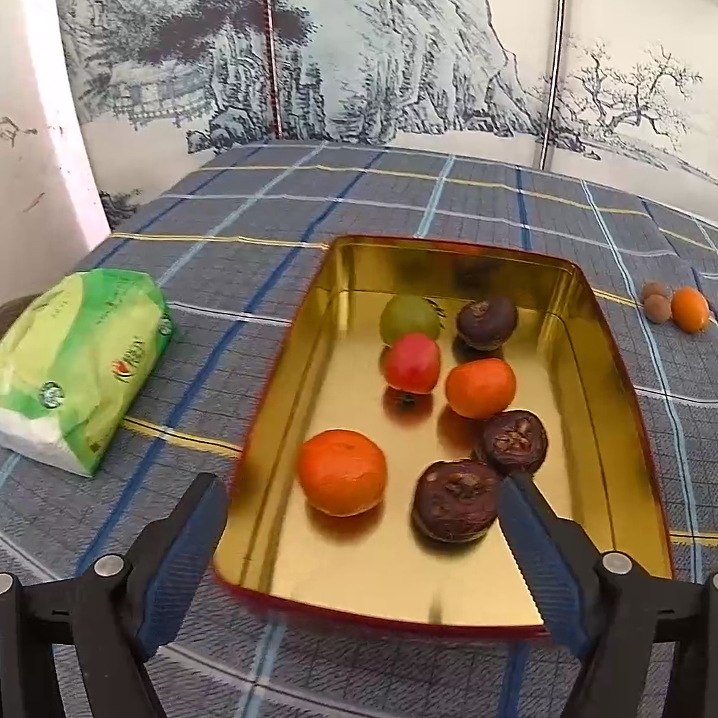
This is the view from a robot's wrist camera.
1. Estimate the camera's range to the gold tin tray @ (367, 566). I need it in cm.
17.6 cm
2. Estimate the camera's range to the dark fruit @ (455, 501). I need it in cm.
17.2 cm
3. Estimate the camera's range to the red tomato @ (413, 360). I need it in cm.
22.7 cm
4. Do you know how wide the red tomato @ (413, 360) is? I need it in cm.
3.1 cm
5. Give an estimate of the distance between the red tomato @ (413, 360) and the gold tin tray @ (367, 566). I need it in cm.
11.0 cm
